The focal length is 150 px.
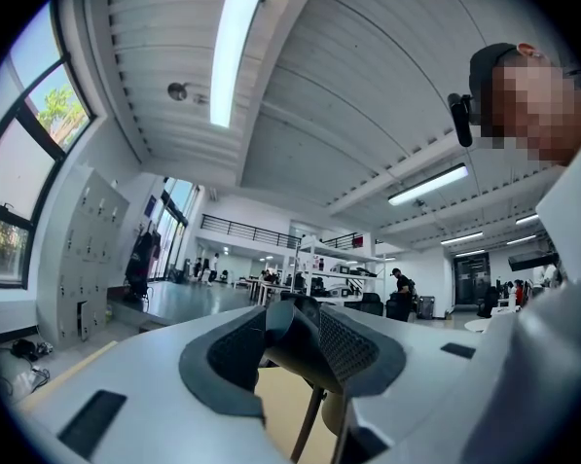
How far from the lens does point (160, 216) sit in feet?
10.375

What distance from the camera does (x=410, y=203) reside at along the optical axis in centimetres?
241.7

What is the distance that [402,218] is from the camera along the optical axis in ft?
9.780

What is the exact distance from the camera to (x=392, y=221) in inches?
126.95

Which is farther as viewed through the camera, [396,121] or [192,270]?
[192,270]

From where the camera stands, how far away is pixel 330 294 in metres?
2.401

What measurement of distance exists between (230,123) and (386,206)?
3.021 metres

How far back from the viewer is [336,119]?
1.296m

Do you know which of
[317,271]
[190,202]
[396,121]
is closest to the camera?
[396,121]

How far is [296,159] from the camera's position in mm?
1950

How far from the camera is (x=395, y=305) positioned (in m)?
2.251

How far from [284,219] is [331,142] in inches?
128.42

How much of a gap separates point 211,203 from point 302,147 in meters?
3.453

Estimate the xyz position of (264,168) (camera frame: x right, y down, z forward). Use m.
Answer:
(-0.416, -1.009, 2.218)

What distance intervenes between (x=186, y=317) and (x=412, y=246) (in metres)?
5.972

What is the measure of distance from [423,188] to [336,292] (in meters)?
2.111

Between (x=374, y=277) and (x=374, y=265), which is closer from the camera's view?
(x=374, y=277)

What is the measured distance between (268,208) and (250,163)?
2.528 meters

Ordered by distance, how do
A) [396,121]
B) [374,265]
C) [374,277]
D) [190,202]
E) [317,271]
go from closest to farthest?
[396,121]
[317,271]
[374,277]
[374,265]
[190,202]

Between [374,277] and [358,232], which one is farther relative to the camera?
[358,232]

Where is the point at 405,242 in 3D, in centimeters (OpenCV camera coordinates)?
(355.0, 31.8, 386.9)

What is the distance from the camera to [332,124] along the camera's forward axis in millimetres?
1361

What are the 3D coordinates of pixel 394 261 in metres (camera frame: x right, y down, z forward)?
(3.635, 1.008, 4.455)
